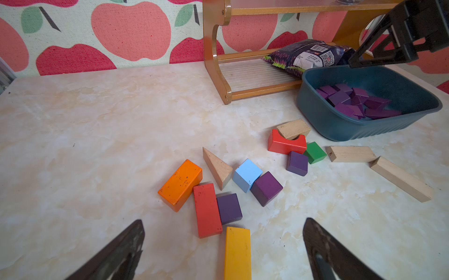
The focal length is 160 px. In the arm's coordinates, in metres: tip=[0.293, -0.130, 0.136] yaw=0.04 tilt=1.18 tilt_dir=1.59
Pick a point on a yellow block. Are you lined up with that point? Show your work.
Yellow block: pixel (237, 255)
Where the gripper would land if lowered straight down: (215, 253)
Offset right in the image ≈ 0.024 m
Offset up in the image ≈ -0.003 m
Image right, in the arm's axes = (cos(yaw), sin(yaw)) = (cos(0.04), sin(0.04)) = (0.999, 0.040)
Image up, in the arm's axes = (-sin(yaw), cos(yaw)) = (-0.040, 0.999)
Move = offset right · image right + offset up · image up = 0.024 · (0.999, 0.040) + (-0.003) · (-0.040, 0.999) = (0.024, -0.002) m
Target = tip + move = (0.293, -0.130) + (0.024, -0.002) = (0.317, -0.132) m
Distance to move = √(0.024² + (-0.002)²) = 0.024 m
Lined up (within 0.02 m)? 0.024 ≥ 0.02, so no
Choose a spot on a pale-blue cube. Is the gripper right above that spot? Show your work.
Pale-blue cube: pixel (248, 172)
Where the gripper would land if lowered straight down: (215, 253)
Offset right in the image ≈ 0.044 m
Offset up in the image ≈ 0.088 m
Image right, in the arm's axes = (cos(yaw), sin(yaw)) = (cos(0.04), sin(0.04)) = (0.999, 0.040)
Image up, in the arm's axes = (-sin(yaw), cos(yaw)) = (-0.040, 0.999)
Move = offset right · image right + offset up · image up = 0.044 · (0.999, 0.040) + 0.088 · (-0.040, 0.999) = (0.040, 0.090) m
Target = tip + move = (0.293, -0.130) + (0.040, 0.090) = (0.333, -0.040) m
Distance to move = √(0.040² + 0.090²) = 0.098 m
Lined up (within 0.02 m)? 0.098 ≥ 0.02, so no
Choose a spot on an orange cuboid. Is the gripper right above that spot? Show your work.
Orange cuboid: pixel (175, 191)
Where the gripper would land if lowered straight down: (215, 253)
Offset right in the image ≈ -0.055 m
Offset up in the image ≈ 0.059 m
Image right, in the arm's axes = (cos(yaw), sin(yaw)) = (cos(0.04), sin(0.04)) = (0.999, 0.040)
Image up, in the arm's axes = (-sin(yaw), cos(yaw)) = (-0.040, 0.999)
Move = offset right · image right + offset up · image up = -0.055 · (0.999, 0.040) + 0.059 · (-0.040, 0.999) = (-0.057, 0.057) m
Target = tip + move = (0.293, -0.130) + (-0.057, 0.057) = (0.236, -0.073) m
Distance to move = √((-0.057)² + 0.057²) = 0.081 m
Lined up (within 0.02 m)? 0.081 ≥ 0.02, so no
